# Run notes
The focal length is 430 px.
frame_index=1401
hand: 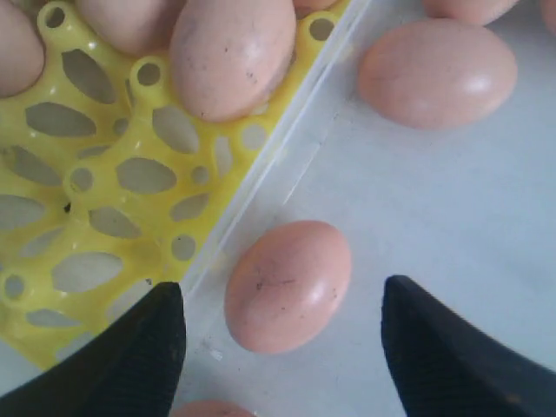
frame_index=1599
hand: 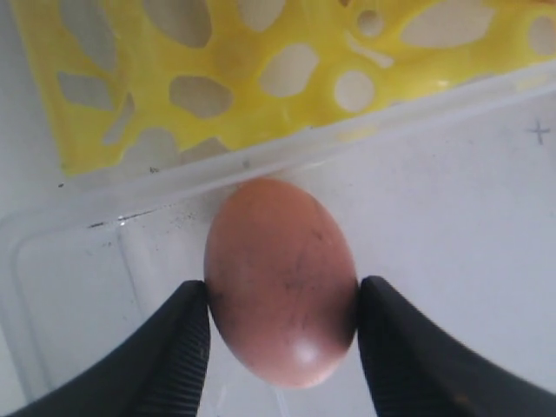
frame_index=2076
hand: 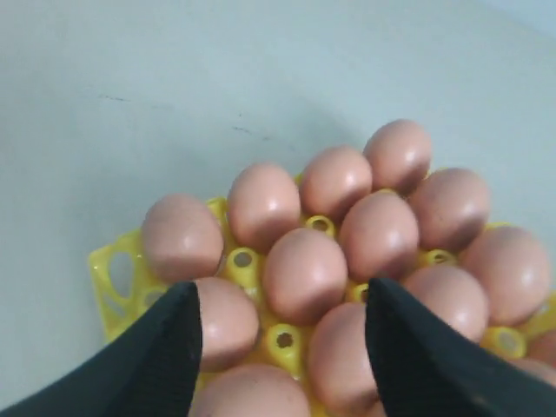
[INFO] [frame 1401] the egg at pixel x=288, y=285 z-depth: 16 cm
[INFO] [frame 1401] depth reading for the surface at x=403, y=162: 20 cm
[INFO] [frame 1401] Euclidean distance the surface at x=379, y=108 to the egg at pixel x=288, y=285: 8 cm
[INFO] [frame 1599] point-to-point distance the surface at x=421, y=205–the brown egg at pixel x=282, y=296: 7 cm
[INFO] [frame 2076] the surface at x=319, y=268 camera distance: 20 cm
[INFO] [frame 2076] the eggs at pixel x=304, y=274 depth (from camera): 20 cm
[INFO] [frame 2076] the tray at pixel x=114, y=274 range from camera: 26 cm
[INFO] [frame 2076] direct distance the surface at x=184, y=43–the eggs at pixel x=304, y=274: 33 cm
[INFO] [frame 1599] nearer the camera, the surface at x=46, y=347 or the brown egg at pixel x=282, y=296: the brown egg at pixel x=282, y=296
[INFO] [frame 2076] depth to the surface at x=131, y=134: 36 cm
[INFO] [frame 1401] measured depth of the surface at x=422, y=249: 19 cm
